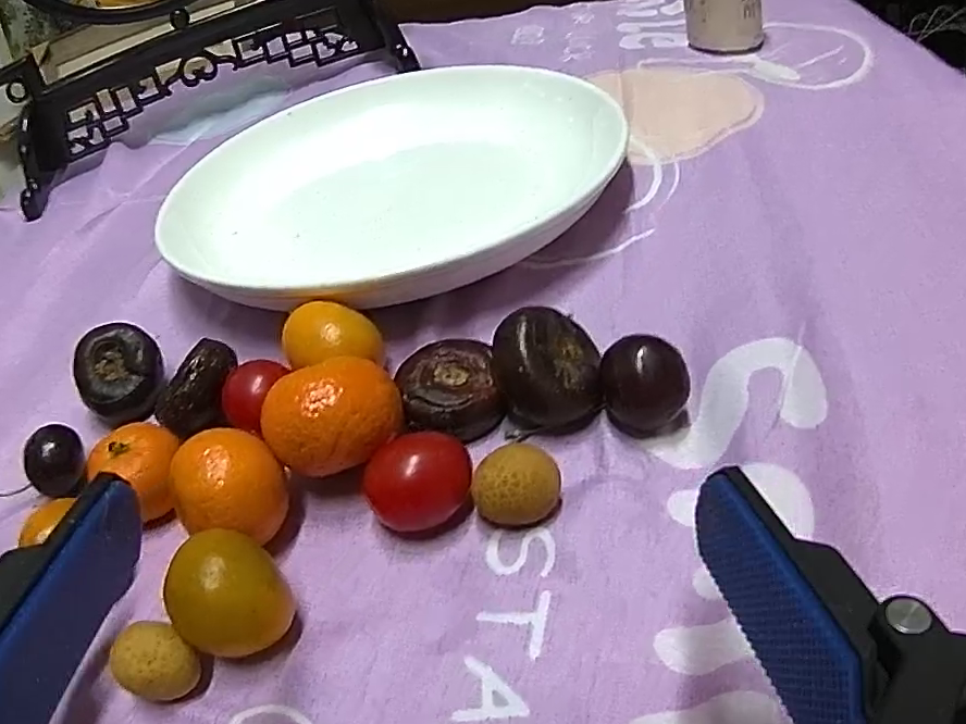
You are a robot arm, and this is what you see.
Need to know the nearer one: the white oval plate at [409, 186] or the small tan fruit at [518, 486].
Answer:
The small tan fruit
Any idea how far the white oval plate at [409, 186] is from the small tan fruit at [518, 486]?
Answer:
232 mm
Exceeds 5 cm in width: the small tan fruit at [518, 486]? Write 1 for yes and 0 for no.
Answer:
0
